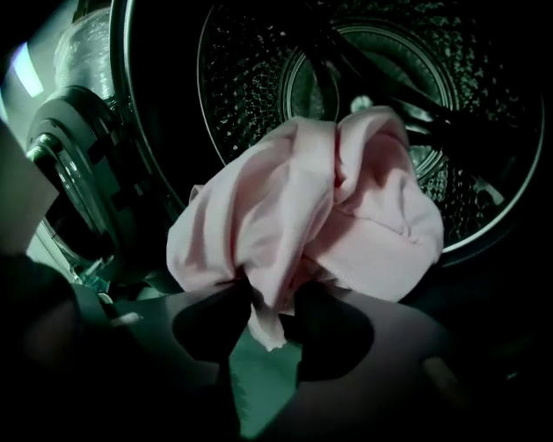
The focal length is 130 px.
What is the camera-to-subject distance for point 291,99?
1.166 ft

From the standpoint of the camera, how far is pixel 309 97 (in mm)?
313

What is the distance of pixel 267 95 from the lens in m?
0.304

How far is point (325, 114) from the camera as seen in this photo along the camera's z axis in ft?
1.032
